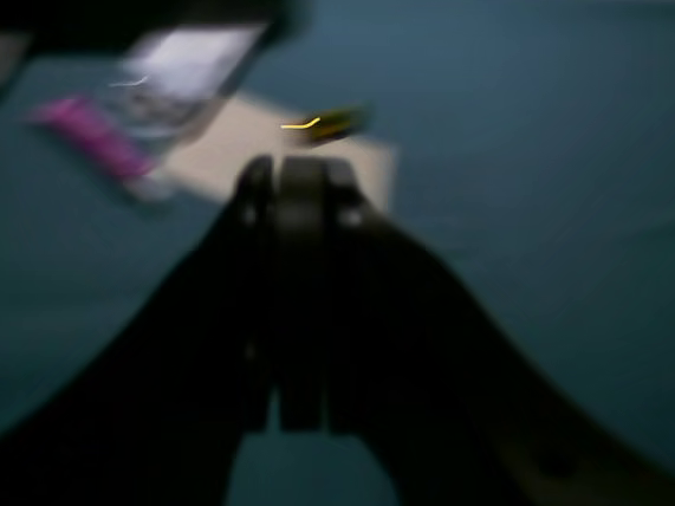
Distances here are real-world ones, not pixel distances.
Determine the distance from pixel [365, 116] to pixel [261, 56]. Roughly 78 millimetres in a straight line.
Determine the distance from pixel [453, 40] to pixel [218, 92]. Roughly 201 millimetres in a straight line.
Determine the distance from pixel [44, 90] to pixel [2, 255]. Roughly 100 millimetres in a straight line.
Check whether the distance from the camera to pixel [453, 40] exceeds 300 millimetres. yes
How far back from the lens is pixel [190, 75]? I'd estimate 370 millimetres.
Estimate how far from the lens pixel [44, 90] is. 348 millimetres, roughly.
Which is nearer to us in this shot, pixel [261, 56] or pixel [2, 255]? I'd say pixel [2, 255].
